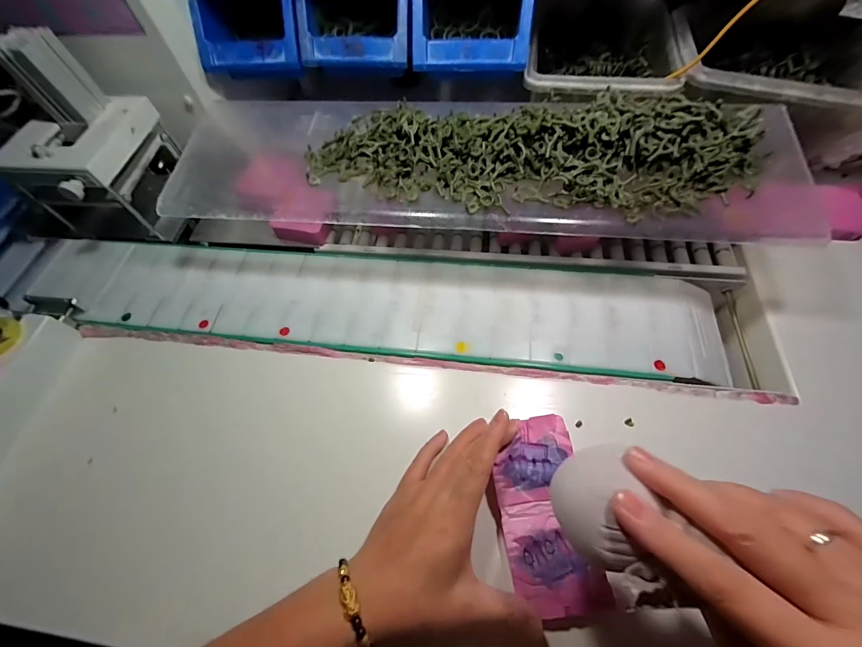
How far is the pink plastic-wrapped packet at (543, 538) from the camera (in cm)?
29.0
